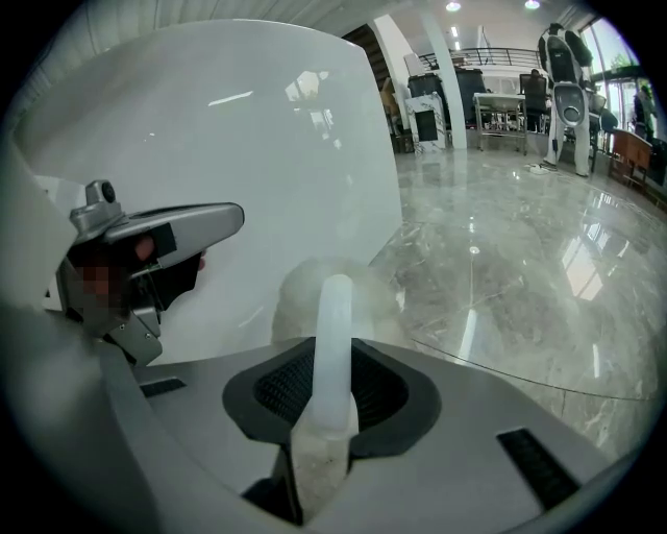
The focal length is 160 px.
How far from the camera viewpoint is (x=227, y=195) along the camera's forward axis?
0.18m

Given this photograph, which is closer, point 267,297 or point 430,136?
point 267,297

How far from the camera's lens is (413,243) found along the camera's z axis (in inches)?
16.94

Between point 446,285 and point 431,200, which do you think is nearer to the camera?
point 446,285

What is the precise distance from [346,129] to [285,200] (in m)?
0.21

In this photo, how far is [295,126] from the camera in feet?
0.70

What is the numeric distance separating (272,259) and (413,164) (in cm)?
164.1

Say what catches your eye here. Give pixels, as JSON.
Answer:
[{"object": "handle", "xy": [335, 333]}, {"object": "tub", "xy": [261, 136]}]

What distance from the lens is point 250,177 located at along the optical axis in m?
0.20

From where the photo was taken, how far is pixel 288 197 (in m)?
0.24

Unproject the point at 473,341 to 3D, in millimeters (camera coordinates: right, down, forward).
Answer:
(232, 135, 196)

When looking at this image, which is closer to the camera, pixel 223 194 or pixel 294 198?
pixel 223 194

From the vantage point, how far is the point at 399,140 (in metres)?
2.23

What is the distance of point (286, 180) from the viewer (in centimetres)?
23.2

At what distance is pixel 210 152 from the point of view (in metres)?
0.15

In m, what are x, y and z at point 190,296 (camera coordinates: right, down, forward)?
(-0.199, 0.049, 0.170)

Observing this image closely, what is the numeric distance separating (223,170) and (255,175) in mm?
46

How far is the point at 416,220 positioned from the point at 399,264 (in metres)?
0.24
